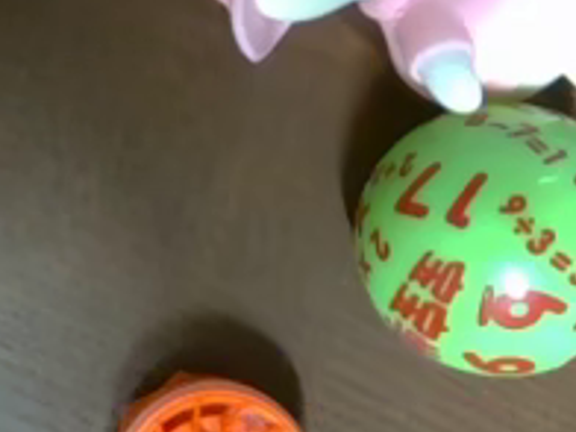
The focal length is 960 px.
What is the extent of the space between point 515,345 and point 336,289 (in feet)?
0.196

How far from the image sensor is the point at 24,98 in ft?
0.821

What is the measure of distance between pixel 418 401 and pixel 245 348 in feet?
0.172

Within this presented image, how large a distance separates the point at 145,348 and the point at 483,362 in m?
0.086

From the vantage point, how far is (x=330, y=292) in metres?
0.279

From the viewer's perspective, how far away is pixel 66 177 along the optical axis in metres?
0.254

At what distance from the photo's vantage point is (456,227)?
0.743ft

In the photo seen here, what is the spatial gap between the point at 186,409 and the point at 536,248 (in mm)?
90

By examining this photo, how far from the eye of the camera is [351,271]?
0.281 m

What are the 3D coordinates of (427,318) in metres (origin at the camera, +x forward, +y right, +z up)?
(0.236, 0.030, -0.024)

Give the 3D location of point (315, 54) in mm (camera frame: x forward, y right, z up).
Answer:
(276, 6, 45)

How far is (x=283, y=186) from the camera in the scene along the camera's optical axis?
274mm

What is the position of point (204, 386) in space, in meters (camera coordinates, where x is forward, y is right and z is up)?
(0.245, -0.022, -0.043)

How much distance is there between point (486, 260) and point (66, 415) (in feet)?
0.379

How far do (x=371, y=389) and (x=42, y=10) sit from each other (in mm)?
140

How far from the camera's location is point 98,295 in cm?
25.8

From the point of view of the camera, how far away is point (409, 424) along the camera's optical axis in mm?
287

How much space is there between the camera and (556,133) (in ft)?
0.774
